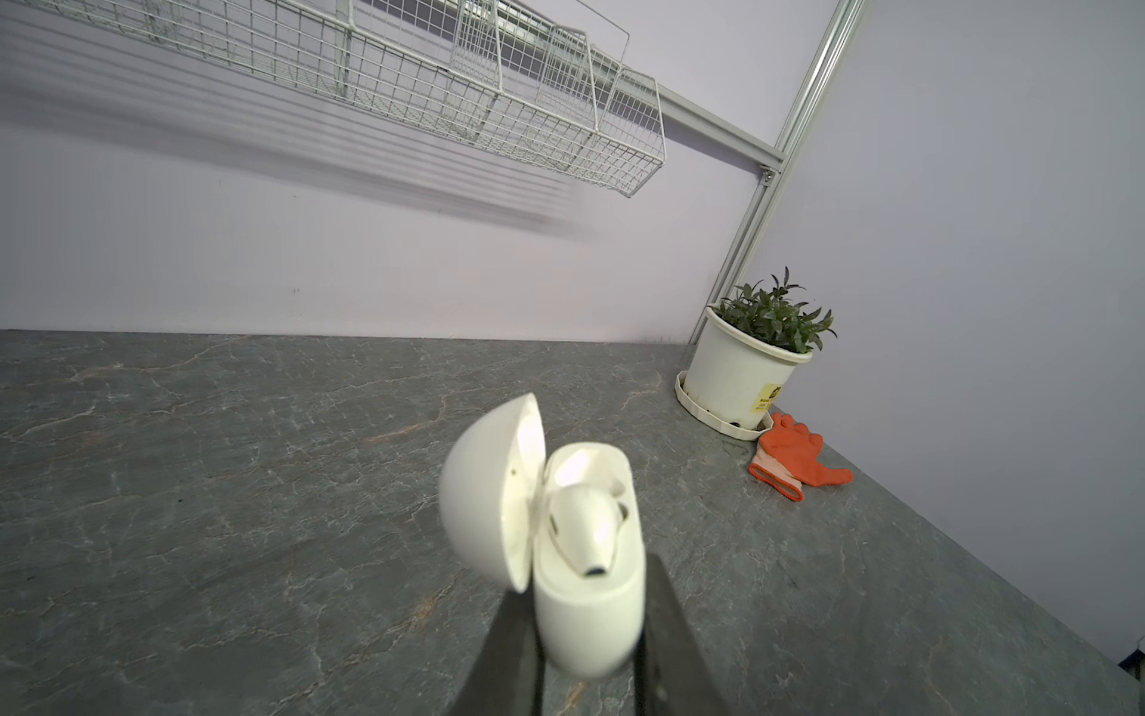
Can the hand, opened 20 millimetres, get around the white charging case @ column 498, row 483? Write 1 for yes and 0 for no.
0

